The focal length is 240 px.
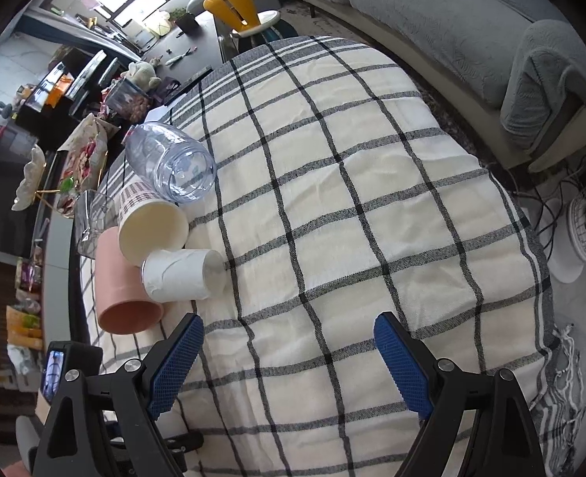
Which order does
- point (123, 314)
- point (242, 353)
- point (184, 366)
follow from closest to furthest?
point (184, 366), point (242, 353), point (123, 314)

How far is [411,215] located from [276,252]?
4.21 inches

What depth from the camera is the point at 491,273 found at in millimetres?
125

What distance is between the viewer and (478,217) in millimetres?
138

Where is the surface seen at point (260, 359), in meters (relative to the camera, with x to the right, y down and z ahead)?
(-0.025, 0.094, 0.170)

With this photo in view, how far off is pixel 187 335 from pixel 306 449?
0.145m

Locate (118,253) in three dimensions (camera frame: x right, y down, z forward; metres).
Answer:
(-0.173, 0.013, 0.192)

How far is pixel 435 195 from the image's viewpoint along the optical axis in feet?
0.506

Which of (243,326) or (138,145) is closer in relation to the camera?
(243,326)

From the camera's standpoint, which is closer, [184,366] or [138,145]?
[184,366]

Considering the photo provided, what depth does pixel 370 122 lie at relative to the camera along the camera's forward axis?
7.38 inches

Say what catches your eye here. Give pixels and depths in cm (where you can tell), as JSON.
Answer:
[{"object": "white paper cup", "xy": [183, 275], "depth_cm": 16.8}, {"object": "clear plastic jar", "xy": [169, 162]}, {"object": "cream patterned cup", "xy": [148, 224], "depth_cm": 18.6}, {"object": "grey sofa", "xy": [480, 40]}, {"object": "tablecloth", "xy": [344, 215], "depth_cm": 17.6}, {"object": "pink cup", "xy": [123, 290], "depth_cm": 16.9}]

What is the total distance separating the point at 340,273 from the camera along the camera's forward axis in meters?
0.166

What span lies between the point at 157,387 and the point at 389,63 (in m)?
0.316

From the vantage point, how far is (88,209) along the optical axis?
0.240m

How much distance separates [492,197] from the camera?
0.448 feet

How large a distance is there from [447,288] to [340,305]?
7.6 centimetres

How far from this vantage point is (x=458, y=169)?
0.495 feet
